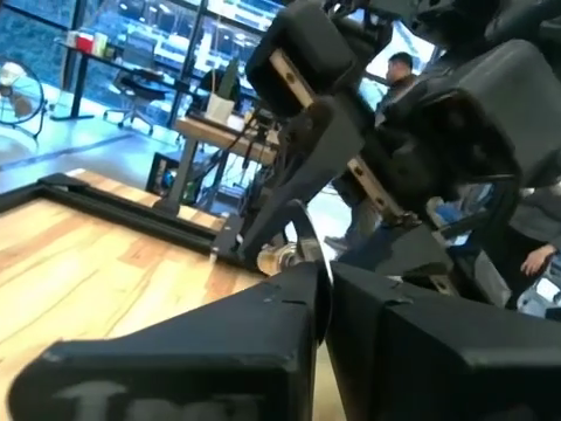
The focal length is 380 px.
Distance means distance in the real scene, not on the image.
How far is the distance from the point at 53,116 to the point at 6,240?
13.156 ft

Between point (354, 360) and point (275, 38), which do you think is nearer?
point (354, 360)

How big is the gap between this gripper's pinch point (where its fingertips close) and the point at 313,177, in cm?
7.3

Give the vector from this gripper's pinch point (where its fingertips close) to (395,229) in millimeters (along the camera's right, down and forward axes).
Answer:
(44, -11, 73)

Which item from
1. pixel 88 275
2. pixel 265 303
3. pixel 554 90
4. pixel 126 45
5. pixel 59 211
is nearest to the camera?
pixel 265 303

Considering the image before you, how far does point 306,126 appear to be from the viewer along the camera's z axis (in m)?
0.189

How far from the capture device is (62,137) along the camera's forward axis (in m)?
3.585

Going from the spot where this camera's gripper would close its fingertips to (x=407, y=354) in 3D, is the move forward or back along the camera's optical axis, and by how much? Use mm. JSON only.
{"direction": "back", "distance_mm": 58}

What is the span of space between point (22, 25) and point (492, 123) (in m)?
4.860

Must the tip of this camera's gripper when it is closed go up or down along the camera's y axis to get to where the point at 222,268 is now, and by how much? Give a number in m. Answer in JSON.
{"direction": "down", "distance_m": 0.076}

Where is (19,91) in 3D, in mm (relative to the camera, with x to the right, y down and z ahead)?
(-2308, -1048, 3346)

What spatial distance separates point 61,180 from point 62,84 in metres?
3.934

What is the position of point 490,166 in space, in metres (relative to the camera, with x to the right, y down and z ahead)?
(0.086, -0.018, 0.154)

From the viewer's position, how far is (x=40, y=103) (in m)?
3.426

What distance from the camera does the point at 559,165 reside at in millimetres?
143

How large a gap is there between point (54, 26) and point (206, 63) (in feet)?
5.080

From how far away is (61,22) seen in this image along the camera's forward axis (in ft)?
12.379

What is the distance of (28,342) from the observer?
362mm

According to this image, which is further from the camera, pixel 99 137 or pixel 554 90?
pixel 99 137

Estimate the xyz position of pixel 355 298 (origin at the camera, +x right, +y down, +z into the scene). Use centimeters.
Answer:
(1.5, 1.8, 7.6)

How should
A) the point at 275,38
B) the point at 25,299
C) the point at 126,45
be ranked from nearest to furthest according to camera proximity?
1. the point at 275,38
2. the point at 25,299
3. the point at 126,45

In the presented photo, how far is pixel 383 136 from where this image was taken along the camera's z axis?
18.3cm

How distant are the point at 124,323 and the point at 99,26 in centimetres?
419.1

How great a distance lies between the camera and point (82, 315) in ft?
1.384

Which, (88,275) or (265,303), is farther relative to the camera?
(88,275)

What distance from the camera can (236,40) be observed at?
3808 millimetres

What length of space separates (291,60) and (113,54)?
423.0 centimetres
